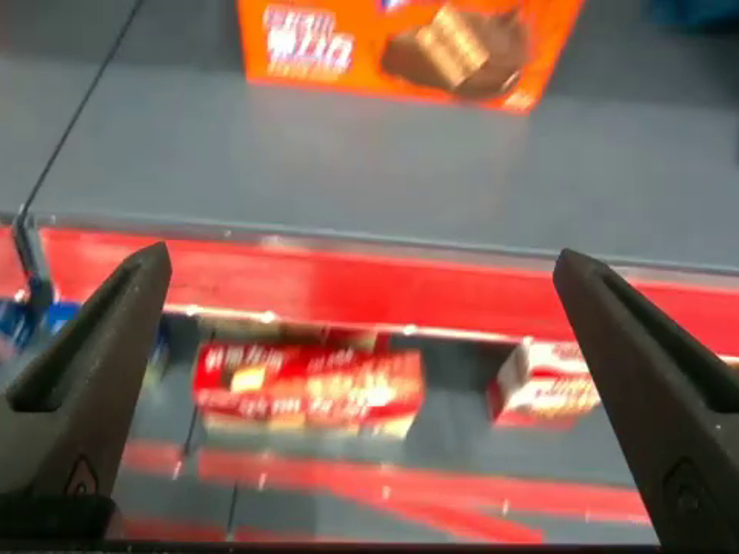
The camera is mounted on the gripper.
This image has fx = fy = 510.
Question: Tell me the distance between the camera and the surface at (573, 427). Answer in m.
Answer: 0.622

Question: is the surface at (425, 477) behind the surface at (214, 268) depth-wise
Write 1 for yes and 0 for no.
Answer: 1

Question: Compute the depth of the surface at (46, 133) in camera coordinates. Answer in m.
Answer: 0.266

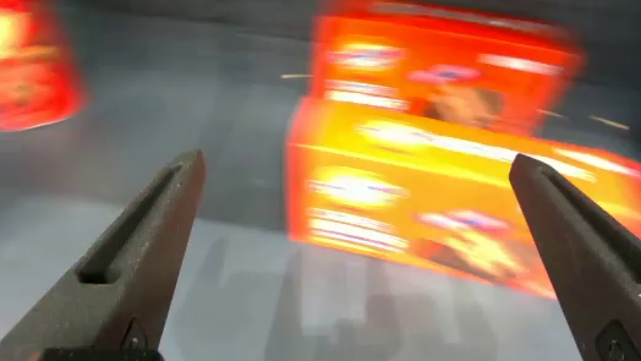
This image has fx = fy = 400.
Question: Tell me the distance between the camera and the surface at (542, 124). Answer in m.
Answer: 0.417

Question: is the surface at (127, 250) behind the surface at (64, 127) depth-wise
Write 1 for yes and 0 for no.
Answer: 0

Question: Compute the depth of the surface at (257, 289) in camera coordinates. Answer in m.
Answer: 0.276

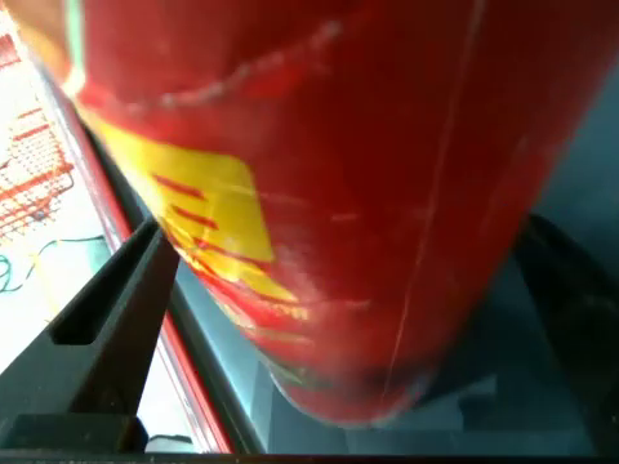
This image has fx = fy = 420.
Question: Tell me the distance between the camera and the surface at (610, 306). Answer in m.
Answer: 0.082

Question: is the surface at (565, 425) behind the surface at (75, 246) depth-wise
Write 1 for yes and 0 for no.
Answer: 0

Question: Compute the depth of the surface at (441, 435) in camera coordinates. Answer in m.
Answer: 0.150

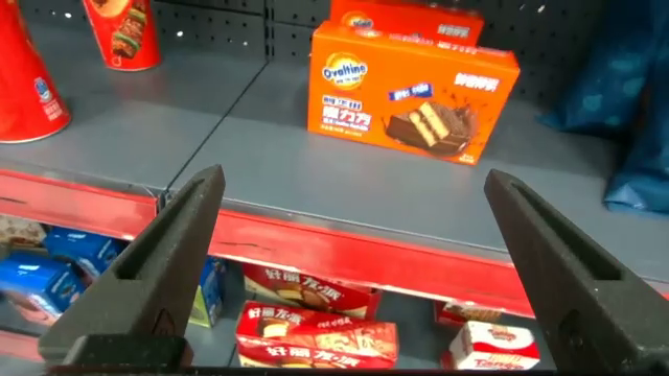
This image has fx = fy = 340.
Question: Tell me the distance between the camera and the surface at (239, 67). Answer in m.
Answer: 0.468

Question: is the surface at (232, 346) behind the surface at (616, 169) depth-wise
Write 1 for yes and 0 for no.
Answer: 1

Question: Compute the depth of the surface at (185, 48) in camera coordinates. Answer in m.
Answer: 0.503

